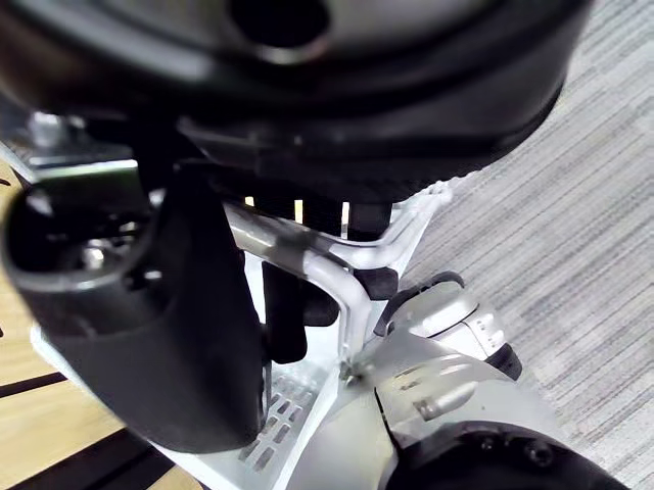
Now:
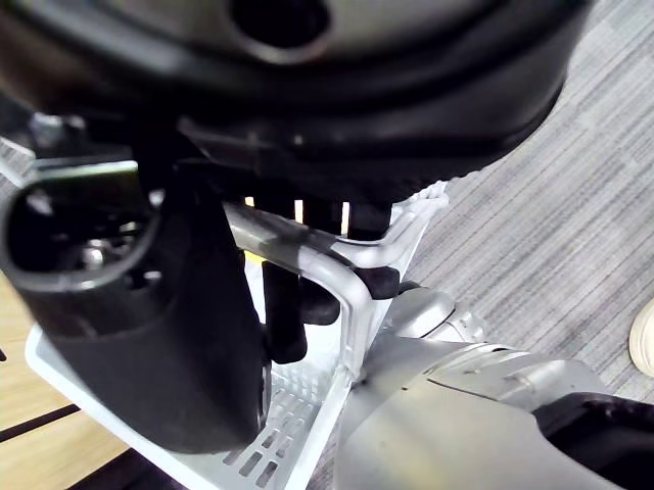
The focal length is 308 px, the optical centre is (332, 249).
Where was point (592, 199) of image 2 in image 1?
[644, 203]
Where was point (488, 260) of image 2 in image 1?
[531, 257]
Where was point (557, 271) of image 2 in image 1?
[601, 273]
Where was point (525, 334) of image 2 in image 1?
[562, 335]
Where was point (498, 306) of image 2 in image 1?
[536, 304]
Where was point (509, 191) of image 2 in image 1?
[559, 187]
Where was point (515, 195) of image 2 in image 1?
[565, 192]
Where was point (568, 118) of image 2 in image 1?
[627, 118]
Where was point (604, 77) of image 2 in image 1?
out of view
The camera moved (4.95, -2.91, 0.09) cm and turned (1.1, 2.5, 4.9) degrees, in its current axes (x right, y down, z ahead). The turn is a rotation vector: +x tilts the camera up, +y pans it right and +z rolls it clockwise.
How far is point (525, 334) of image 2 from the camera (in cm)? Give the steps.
Same point in image 1: (562, 335)
Lens distortion: small
Corrected for the turn = (562, 335) rotated by (-1.1, -2.5, -4.9) degrees = (549, 320)
Shift in x = 549 - 525 = 24 px
Pixels from centre = 549 - 332 = 217 px
Depth = (focal length * move right - pixels from centre * move ahead) / shift = (308 * 4.95 - 217 * 0.09) / 24 = (1524.6 - 19.53) / 24 = 1505.07 / 24 = 62.7 cm
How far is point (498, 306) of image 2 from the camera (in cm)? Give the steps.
Same point in image 1: (536, 304)
Lens distortion: small
Corrected for the turn = (536, 304) rotated by (-1.1, -2.5, -4.9) degrees = (522, 292)
Shift in x = 522 - 498 = 24 px
Pixels from centre = 522 - 332 = 190 px
Depth = (focal length * move right - pixels from centre * move ahead) / shift = (308 * 4.95 - 190 * 0.09) / 24 = (1524.6 - 17.1) / 24 = 1507.5 / 24 = 62.8 cm
